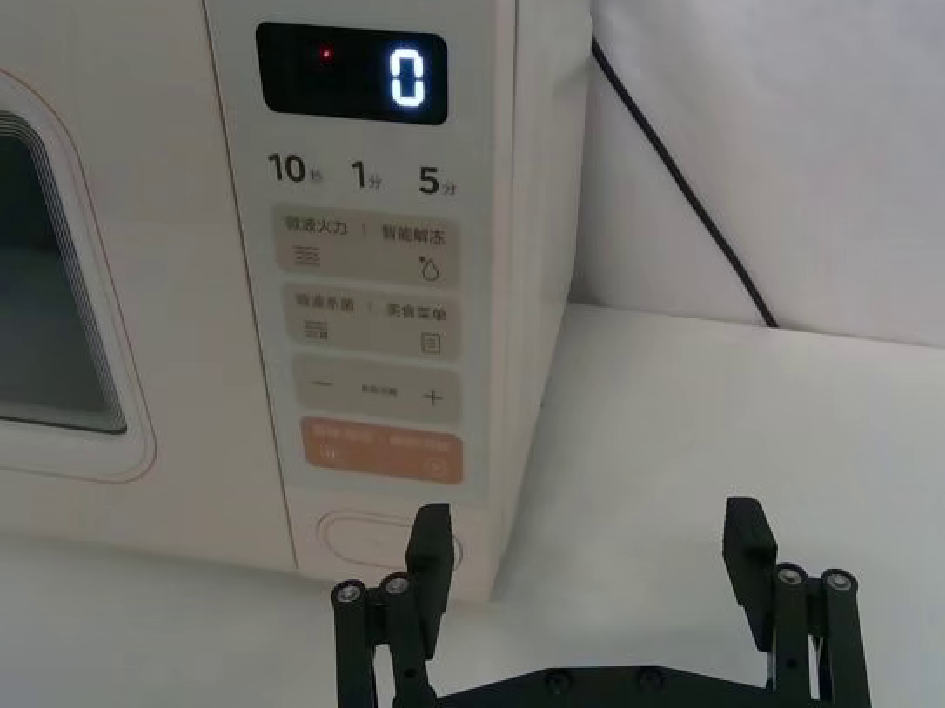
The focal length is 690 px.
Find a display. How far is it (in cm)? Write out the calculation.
Position in the image: (322, 72)
Edge pixels: (261, 66), (446, 80)
Apparent size = √((446 − 261)² + (80 − 66)²) = 186 px
True size ≈ 5.2 cm
Depth = focal length × true size / apparent size = 690 × 5.2 / 186 = 19.3 cm
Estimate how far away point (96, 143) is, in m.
0.203
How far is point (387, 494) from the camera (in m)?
0.253
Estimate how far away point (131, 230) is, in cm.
21.6
